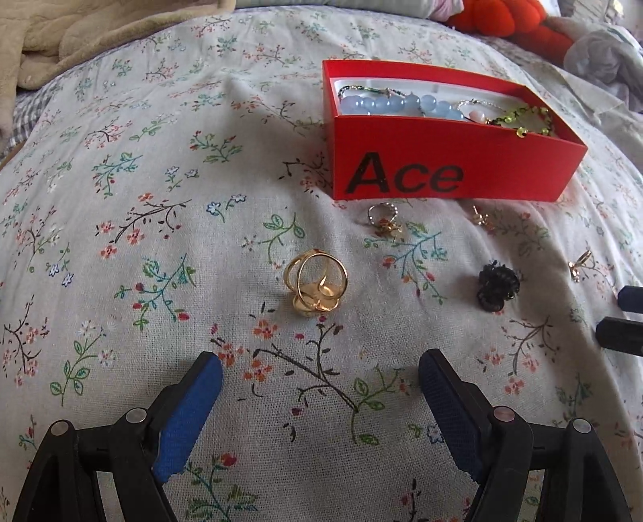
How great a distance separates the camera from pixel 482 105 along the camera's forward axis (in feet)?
0.599

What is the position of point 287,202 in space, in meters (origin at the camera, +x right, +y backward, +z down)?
(-0.020, -0.166, -0.039)

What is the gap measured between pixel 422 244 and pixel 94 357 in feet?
0.581

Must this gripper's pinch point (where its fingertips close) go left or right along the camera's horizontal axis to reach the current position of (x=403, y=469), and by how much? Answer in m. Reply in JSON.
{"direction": "right", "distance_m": 0.031}

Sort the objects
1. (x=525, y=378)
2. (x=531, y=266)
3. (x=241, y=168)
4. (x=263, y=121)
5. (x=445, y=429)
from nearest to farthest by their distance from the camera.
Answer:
(x=445, y=429) < (x=525, y=378) < (x=531, y=266) < (x=241, y=168) < (x=263, y=121)

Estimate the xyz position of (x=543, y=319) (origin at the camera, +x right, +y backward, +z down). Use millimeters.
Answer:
(124, -131, 28)

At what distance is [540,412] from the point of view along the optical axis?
9.9 cm

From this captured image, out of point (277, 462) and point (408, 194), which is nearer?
point (277, 462)

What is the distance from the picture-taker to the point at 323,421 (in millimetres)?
102

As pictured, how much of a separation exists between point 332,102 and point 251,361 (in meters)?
0.132

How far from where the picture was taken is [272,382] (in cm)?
11.1

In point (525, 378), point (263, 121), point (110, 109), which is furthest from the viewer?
point (110, 109)

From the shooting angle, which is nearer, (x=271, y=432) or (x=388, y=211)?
(x=271, y=432)

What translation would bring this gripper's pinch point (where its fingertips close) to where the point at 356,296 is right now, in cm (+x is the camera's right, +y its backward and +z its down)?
(1.6, -0.6, -2.3)

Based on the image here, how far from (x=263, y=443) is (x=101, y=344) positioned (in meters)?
0.089

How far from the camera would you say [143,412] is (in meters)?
0.070

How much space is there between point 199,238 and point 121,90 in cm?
38.8

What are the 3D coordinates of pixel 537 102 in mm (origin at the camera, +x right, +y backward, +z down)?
(178, -166, -139)

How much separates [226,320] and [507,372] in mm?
131

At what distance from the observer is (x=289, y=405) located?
10.5 cm

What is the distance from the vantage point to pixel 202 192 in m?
0.165

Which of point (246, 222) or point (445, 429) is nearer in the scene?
point (445, 429)

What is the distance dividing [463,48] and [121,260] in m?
0.565

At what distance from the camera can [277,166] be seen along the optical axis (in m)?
0.181

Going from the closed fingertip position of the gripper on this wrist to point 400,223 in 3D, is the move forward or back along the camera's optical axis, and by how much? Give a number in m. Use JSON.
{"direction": "forward", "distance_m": 0.030}

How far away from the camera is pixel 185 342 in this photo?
115 millimetres

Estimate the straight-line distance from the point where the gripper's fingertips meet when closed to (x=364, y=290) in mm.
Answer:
33
